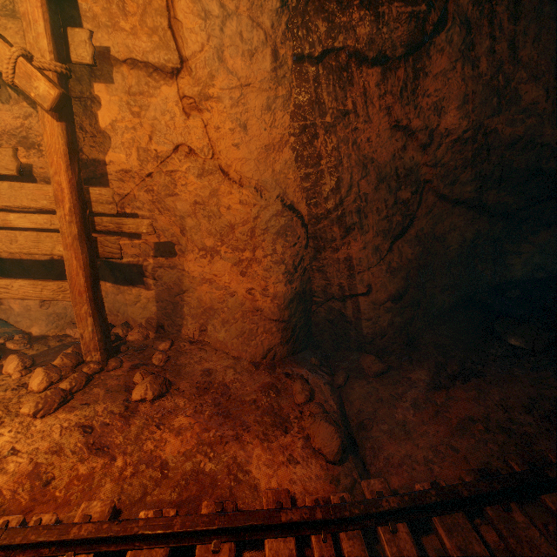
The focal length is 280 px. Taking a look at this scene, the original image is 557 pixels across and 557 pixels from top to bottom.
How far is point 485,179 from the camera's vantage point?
3.44 m

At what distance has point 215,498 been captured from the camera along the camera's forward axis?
214 cm

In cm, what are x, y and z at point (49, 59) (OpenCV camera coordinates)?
(-180, -172, 219)

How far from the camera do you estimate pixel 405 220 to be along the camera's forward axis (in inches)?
137

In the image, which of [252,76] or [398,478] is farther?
[252,76]

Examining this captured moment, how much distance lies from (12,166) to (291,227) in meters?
2.81

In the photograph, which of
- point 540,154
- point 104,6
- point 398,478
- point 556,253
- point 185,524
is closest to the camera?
point 185,524

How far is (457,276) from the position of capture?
3.94 meters

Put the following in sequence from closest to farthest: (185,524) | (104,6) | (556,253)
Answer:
1. (185,524)
2. (104,6)
3. (556,253)

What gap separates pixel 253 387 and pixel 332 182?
2.47 metres

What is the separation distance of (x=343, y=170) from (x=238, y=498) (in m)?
3.21

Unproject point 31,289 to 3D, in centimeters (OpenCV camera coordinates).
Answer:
(-273, 12, 308)

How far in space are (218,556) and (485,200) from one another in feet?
14.8

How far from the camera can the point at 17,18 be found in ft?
8.03

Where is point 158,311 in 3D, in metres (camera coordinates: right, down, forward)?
(-1.66, 0.45, 3.86)

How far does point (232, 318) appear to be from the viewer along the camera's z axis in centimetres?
352

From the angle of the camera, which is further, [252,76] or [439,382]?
[439,382]

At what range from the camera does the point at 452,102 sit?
2.95 metres

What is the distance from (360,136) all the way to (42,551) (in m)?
4.15

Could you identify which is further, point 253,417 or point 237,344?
point 237,344

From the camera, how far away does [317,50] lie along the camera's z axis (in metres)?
2.71

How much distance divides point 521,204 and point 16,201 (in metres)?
5.93

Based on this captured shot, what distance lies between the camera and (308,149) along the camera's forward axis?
301cm
